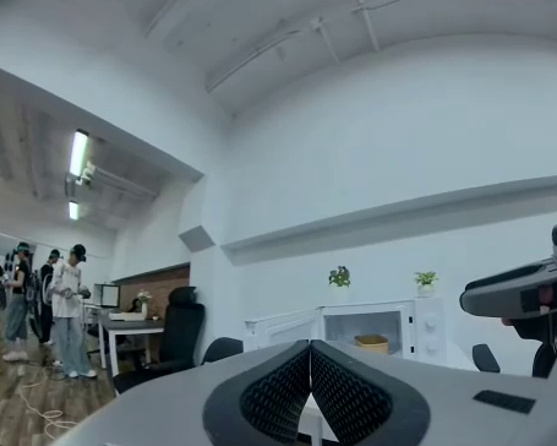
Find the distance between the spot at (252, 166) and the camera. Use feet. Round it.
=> about 5 ft
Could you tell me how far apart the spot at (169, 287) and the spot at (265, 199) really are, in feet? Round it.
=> about 6 ft
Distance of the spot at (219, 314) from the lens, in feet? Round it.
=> about 4 ft
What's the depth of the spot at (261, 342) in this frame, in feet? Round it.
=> about 1 ft
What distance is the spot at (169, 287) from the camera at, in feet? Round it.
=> about 7 ft
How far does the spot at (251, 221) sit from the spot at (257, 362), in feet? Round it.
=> about 4 ft
